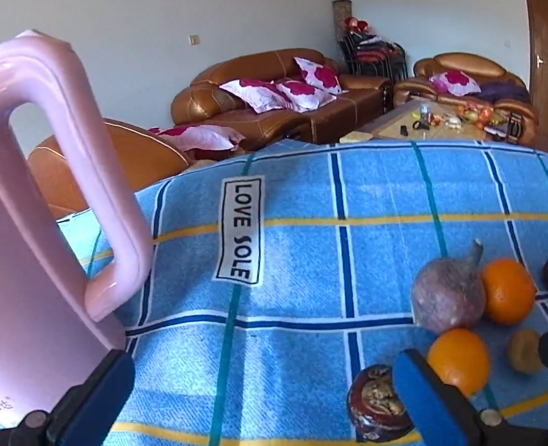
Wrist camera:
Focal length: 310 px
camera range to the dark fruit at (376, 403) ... 121 millimeters.
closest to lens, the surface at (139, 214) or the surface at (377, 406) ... The surface at (377, 406).
